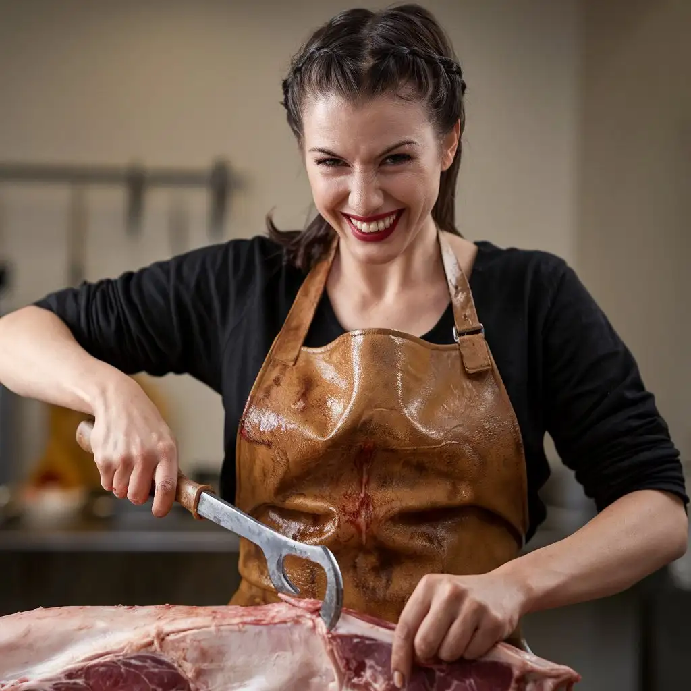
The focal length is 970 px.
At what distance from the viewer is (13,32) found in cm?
368

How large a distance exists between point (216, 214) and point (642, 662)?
2.19 m

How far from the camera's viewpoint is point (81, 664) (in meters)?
1.21

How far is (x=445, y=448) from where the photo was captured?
1.41 meters

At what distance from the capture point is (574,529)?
3088 millimetres

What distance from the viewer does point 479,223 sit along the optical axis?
377cm

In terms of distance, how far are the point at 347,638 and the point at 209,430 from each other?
104 inches

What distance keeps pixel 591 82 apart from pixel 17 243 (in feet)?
7.47

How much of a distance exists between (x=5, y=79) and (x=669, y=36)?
2405 millimetres

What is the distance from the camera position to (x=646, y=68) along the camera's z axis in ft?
10.9

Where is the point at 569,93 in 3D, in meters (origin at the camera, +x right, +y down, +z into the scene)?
(0.87, -0.98, 3.77)

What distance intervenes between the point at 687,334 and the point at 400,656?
229 cm

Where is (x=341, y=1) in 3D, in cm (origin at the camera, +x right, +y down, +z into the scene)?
(-2, -134, 377)

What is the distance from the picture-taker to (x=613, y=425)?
140 centimetres

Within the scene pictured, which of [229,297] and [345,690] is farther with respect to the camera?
[229,297]

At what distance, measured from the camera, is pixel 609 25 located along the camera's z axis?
3.57 meters

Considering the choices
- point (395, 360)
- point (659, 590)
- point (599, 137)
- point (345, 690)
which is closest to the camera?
point (345, 690)

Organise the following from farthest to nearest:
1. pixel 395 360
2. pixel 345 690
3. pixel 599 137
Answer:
1. pixel 599 137
2. pixel 395 360
3. pixel 345 690

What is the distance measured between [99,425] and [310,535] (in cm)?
35

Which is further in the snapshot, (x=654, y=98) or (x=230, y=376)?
(x=654, y=98)

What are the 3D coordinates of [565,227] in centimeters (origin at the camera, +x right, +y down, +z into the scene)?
(86, -46, 379)

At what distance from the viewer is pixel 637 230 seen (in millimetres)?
3363

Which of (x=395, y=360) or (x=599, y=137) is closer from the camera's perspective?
(x=395, y=360)
